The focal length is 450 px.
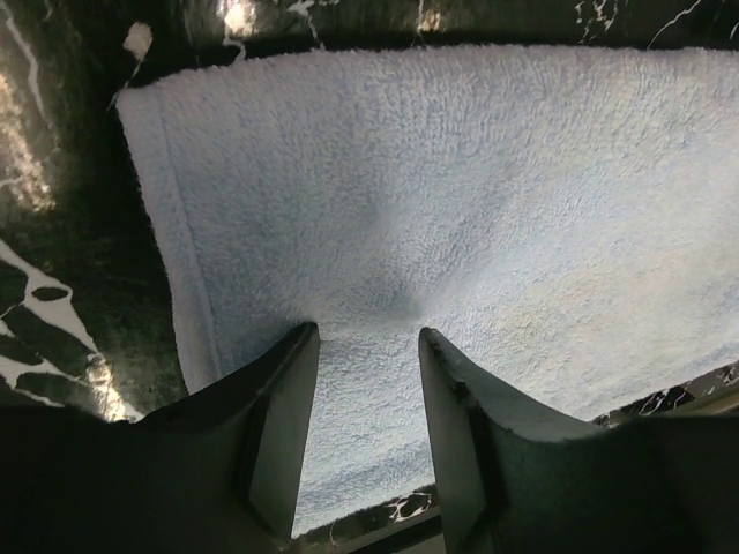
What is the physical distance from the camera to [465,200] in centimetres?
13.8

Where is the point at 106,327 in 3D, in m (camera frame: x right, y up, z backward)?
(-0.074, -0.013, -0.124)

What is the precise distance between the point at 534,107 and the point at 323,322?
91 mm

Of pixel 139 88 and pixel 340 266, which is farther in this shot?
pixel 340 266

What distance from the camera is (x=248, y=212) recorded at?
0.378 ft

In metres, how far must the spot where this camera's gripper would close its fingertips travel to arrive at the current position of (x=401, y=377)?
0.03

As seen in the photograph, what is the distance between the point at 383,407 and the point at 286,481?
8.2 cm

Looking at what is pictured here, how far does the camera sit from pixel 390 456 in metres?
0.20

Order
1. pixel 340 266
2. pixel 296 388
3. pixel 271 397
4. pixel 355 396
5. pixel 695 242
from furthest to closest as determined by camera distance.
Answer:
1. pixel 695 242
2. pixel 355 396
3. pixel 340 266
4. pixel 296 388
5. pixel 271 397

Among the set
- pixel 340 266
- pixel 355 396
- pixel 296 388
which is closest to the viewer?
pixel 296 388

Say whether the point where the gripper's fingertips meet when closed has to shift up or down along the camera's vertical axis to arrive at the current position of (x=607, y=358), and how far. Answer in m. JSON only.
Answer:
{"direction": "down", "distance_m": 0.021}

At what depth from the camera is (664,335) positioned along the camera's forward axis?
242mm

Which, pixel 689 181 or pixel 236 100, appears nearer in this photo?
pixel 236 100

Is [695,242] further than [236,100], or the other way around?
[695,242]

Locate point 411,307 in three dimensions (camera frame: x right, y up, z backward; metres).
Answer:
(0.014, -0.009, -0.156)

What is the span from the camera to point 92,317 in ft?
0.40

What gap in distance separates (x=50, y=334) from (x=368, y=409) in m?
0.11

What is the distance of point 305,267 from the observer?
0.429 feet

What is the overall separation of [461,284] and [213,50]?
10.4cm

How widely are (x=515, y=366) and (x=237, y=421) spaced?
0.16 meters

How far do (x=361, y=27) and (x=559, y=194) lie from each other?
0.279 ft

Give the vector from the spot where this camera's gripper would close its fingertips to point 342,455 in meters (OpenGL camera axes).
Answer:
(-0.010, -0.052, -0.034)

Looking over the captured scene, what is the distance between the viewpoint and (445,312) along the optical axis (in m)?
0.16

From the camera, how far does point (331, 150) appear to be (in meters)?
0.12

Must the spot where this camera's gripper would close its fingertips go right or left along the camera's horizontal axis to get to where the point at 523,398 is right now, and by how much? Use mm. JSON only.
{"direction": "right", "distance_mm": 32}

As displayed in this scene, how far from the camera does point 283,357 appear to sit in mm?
111

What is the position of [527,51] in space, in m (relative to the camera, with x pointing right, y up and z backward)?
(0.044, 0.065, -0.125)
